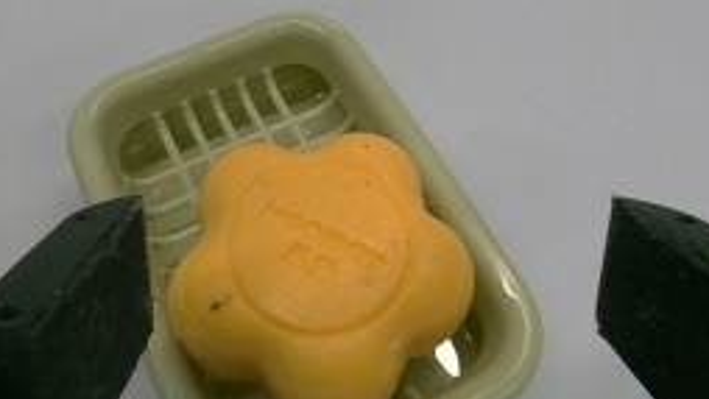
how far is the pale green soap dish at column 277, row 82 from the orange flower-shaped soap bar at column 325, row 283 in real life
Approximately 8.6 cm.
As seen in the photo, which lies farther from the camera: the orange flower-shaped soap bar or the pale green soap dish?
The pale green soap dish is the more distant one.
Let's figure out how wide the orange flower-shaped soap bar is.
Something like 5.7 cm.
